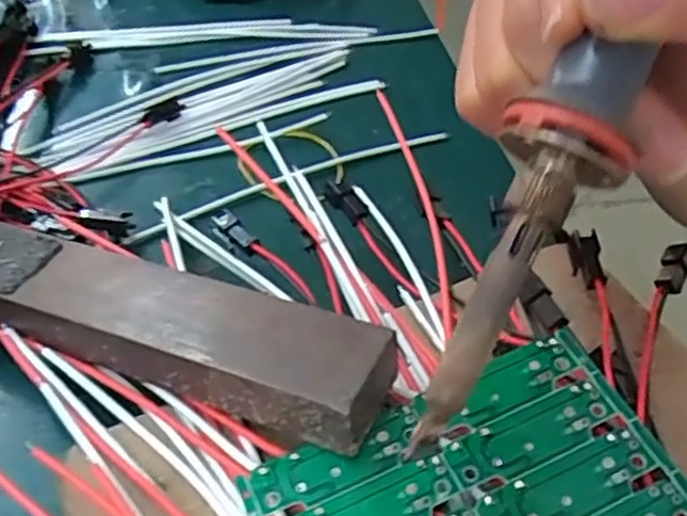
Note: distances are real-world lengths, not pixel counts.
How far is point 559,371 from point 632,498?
0.03 m

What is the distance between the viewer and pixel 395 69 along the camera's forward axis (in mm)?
349

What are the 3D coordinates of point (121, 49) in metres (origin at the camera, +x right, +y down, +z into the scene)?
(-0.105, -0.098, 0.343)

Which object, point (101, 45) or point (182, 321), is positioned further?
point (101, 45)

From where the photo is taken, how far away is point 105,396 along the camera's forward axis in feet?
0.64

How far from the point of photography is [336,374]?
17.0cm

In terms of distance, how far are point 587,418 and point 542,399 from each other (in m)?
0.01

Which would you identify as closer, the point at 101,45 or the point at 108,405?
the point at 108,405

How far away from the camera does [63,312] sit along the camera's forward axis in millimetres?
197

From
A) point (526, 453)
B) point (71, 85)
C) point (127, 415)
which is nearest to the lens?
point (526, 453)

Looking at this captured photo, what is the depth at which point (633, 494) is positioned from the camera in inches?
6.59

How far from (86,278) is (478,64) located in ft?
0.40

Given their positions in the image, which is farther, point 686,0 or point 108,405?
point 108,405

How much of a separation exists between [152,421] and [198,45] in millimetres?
213

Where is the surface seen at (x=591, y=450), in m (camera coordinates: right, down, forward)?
(0.057, 0.044, 0.174)

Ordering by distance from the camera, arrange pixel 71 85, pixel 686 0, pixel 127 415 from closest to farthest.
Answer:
pixel 686 0, pixel 127 415, pixel 71 85

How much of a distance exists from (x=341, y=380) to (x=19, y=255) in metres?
0.11

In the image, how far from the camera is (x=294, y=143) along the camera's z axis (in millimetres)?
304

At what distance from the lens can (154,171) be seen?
291 millimetres

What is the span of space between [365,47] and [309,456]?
237mm

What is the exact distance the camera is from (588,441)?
0.17m

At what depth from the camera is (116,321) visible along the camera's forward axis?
0.19m

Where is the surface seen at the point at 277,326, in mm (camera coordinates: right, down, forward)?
(-16, 17, 183)
